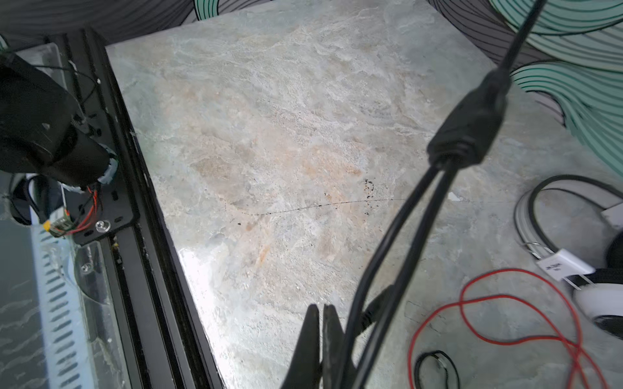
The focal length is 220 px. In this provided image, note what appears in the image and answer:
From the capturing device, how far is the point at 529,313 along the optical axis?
0.986 ft

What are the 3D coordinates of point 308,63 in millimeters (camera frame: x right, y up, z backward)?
(-24, 243, -445)

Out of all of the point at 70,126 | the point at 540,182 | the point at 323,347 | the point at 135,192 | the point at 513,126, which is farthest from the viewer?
the point at 513,126

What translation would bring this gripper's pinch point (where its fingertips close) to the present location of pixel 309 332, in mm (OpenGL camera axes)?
(-3, 5, 19)

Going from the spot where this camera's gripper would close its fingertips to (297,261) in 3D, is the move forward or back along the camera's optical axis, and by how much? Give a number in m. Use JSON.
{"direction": "forward", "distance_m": 0.208}

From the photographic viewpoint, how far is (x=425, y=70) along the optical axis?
465mm

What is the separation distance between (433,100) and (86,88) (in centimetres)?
62.4

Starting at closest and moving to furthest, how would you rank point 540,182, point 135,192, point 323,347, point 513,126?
point 323,347 < point 135,192 < point 540,182 < point 513,126

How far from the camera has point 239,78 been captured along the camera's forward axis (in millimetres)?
415

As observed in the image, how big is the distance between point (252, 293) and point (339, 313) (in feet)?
0.38

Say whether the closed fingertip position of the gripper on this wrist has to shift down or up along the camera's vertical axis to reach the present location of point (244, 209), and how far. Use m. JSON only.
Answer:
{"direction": "up", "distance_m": 0.025}

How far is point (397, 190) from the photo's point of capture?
0.35 meters

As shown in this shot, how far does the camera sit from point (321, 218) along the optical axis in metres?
0.33

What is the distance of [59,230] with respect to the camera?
0.908 feet

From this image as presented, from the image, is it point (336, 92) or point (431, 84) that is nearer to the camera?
point (336, 92)

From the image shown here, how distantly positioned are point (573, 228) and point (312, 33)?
586 mm

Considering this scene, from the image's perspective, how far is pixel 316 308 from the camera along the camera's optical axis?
0.09 m

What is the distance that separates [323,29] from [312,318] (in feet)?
1.83

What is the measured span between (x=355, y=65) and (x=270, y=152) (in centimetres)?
25.8

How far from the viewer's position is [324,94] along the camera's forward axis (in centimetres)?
41.8

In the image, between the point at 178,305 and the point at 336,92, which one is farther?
the point at 336,92

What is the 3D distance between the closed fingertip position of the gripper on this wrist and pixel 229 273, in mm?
234

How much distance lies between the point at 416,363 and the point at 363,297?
0.831ft

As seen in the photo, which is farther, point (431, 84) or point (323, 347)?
point (431, 84)

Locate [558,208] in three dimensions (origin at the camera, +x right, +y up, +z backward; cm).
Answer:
(39.8, -2.8, -36.7)

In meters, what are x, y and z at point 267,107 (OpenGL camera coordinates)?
(-0.095, 0.143, -0.395)

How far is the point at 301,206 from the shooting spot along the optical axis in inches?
13.06
